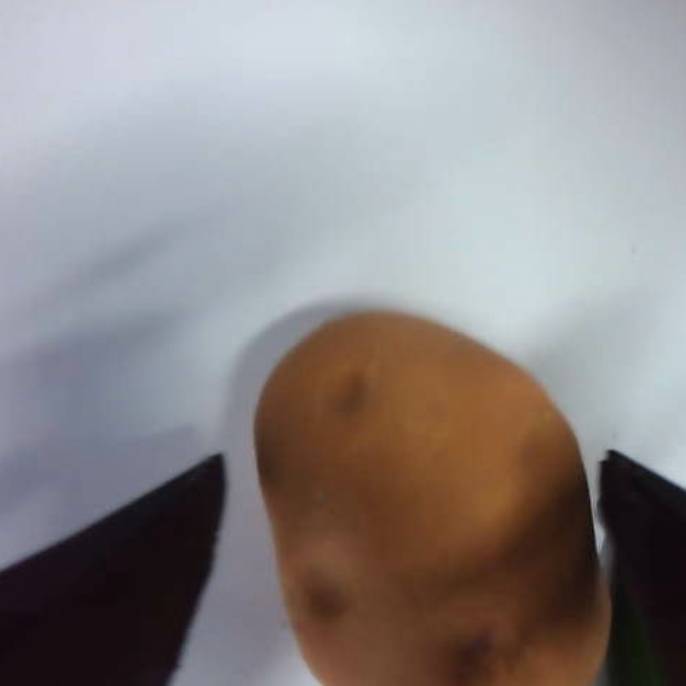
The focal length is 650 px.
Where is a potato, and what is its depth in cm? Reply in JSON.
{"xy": [425, 500], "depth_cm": 11.3}
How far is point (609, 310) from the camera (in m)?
0.172
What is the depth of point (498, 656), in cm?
11.1
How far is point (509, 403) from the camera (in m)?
0.124
